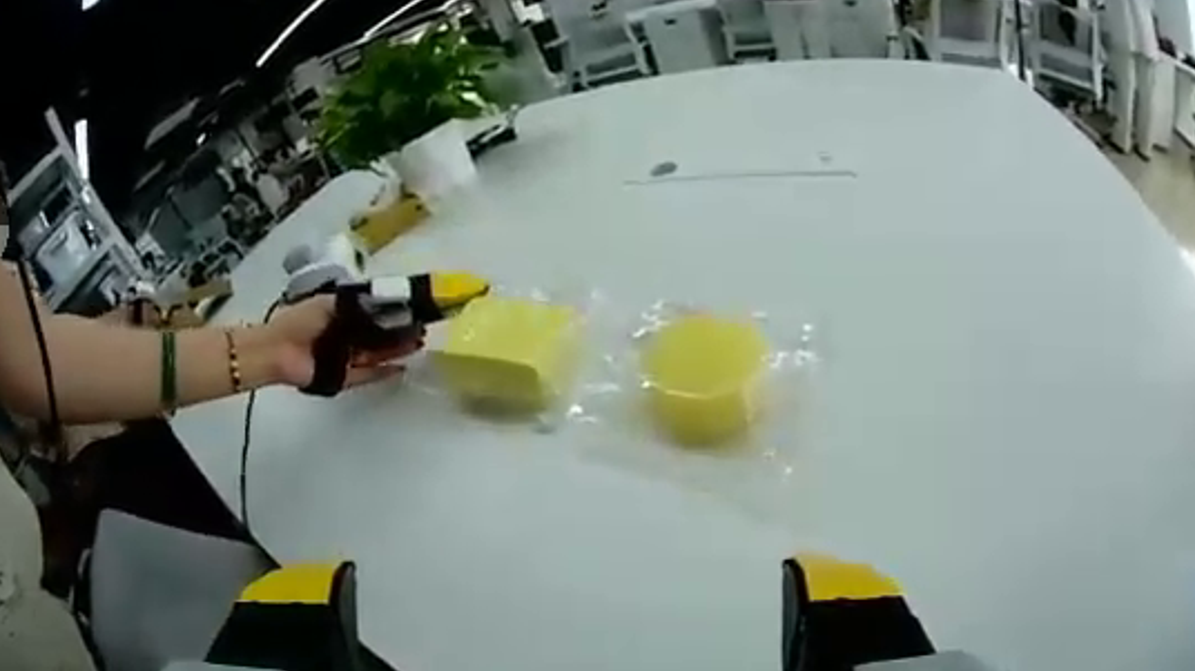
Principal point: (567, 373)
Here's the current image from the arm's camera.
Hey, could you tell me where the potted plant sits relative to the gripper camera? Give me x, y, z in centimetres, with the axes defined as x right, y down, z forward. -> [-26.1, -43.1, 68.3]
